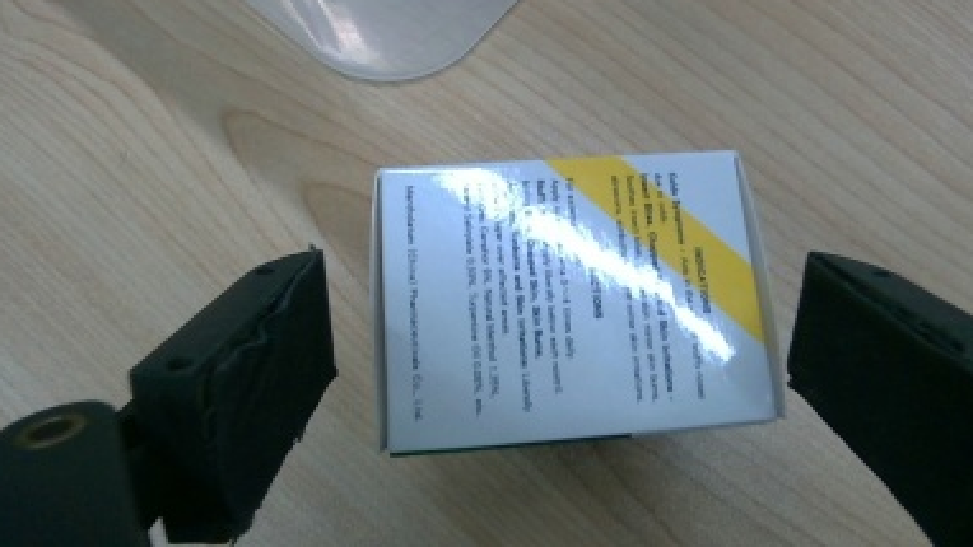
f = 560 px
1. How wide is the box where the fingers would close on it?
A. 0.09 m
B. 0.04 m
B.
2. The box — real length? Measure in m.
0.06 m
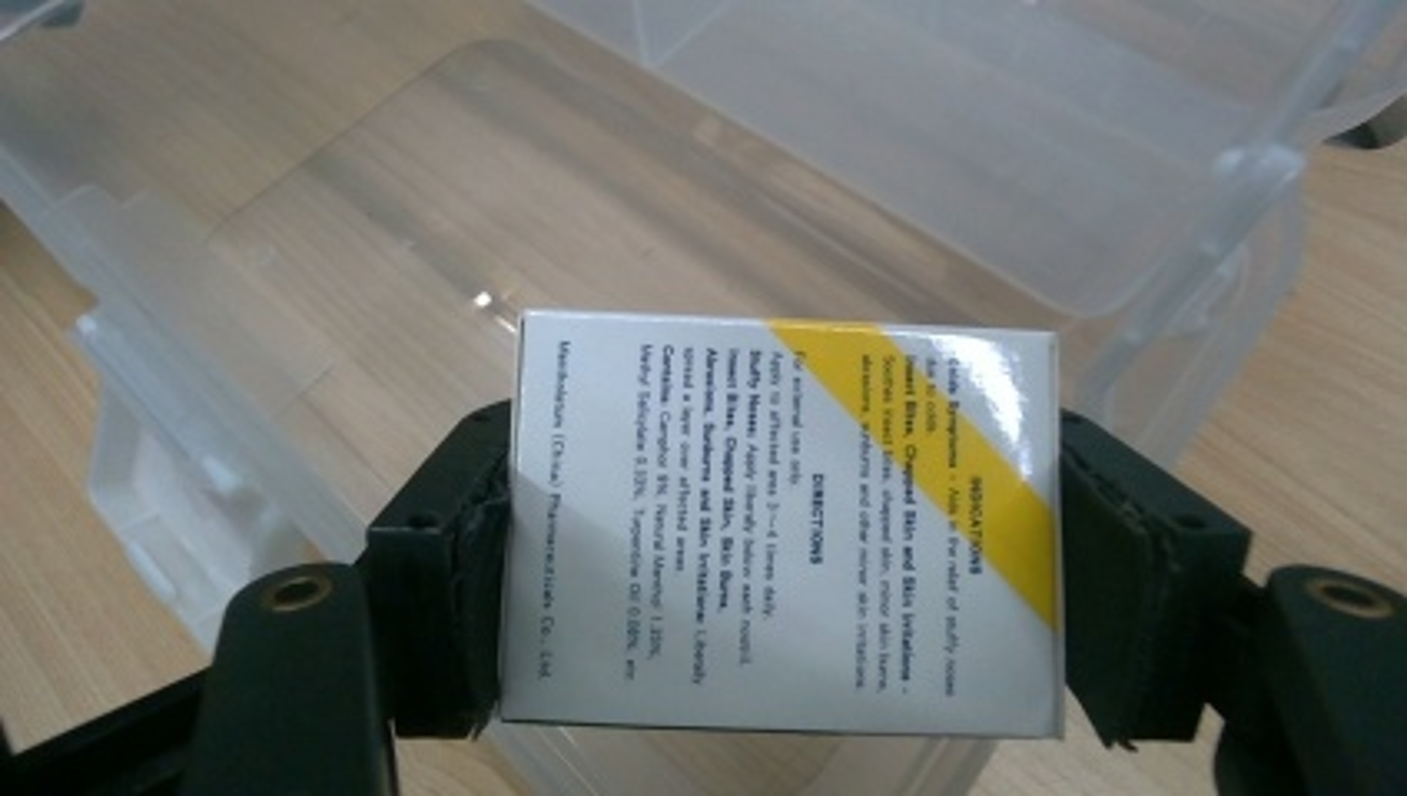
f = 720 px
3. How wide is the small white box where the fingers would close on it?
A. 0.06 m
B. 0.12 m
A.
